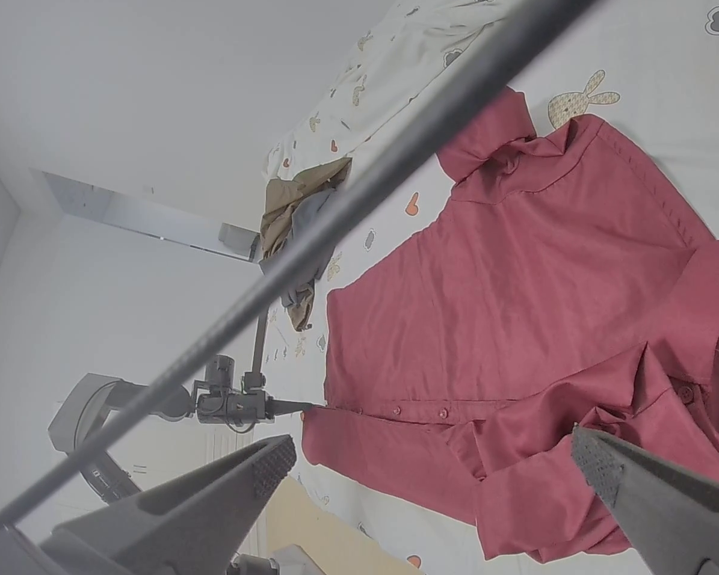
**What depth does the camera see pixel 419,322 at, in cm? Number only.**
40.8

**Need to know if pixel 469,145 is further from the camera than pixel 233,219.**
no

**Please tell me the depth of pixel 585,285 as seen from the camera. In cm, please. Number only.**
20.2

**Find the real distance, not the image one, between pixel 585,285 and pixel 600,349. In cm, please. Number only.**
5.2

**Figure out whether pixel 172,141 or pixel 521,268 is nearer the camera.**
pixel 521,268

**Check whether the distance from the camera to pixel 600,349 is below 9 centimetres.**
no

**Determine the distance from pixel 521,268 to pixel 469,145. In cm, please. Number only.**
15.5

